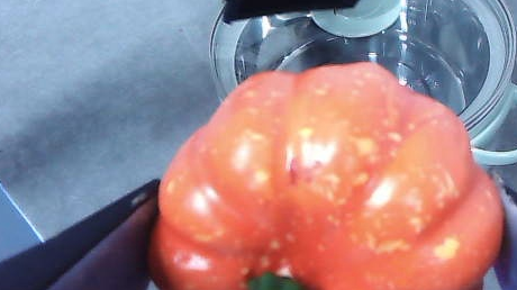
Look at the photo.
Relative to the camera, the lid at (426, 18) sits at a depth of 47.7 cm.
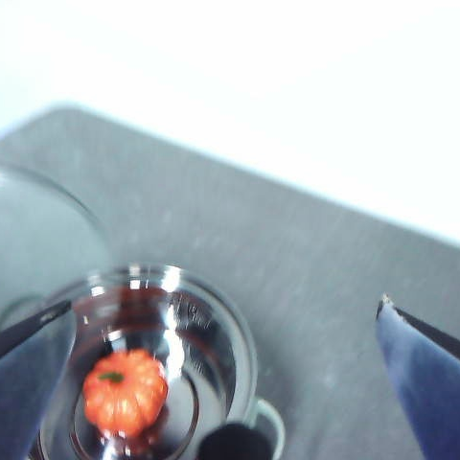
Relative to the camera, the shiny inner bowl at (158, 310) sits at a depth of 47.8 cm.
